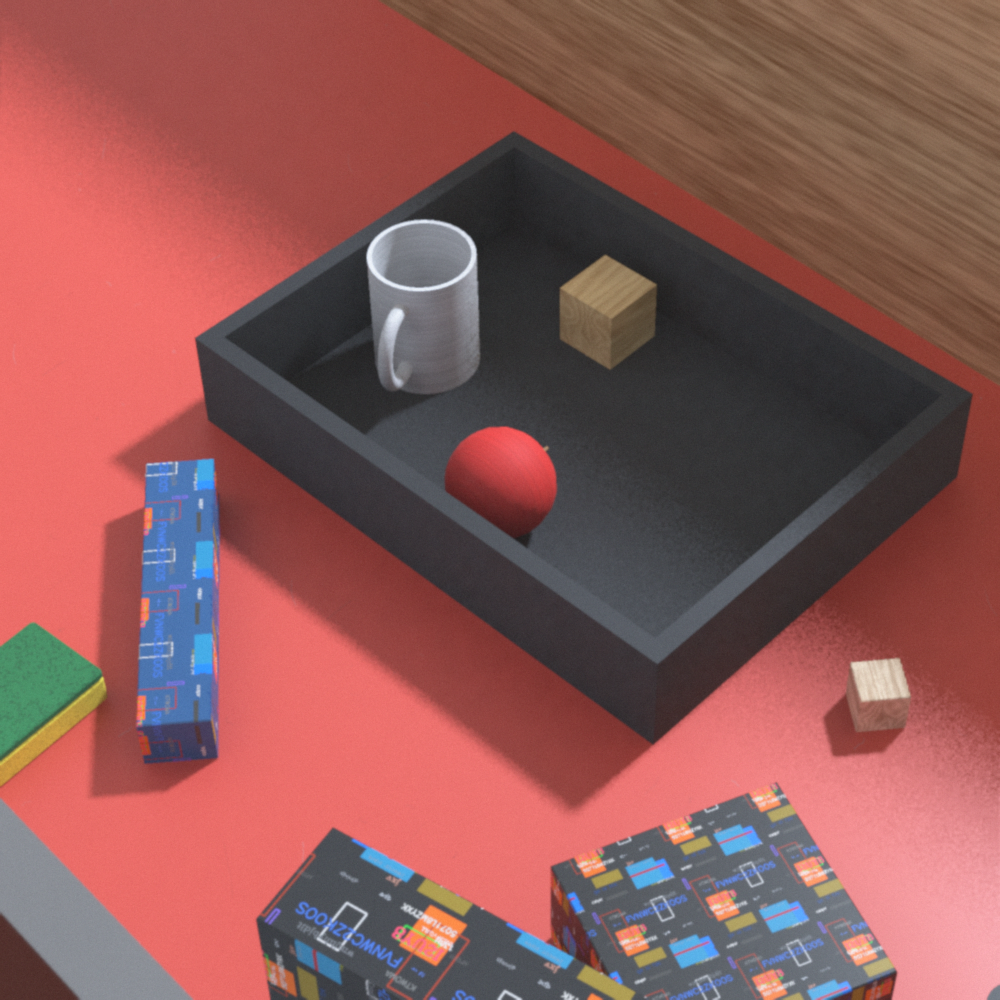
In terms of distance to the camera, between the block near x=878, y=695 and the cube near x=607, y=311 the larger belongs to the cube.
Going straight from the box near x=179, y=614 to the mug near x=424, y=320 covers 0.27 meters.
From where the picture was taken, the box near x=179, y=614 is about 1.33 meters away.
The camera sees the point at x=701, y=5 at a depth of 1.80 meters.
The distance from the camera to the mug near x=424, y=320 is 1.45 meters.
From where the picture was taken, the point at x=356, y=470 is about 1.38 meters away.
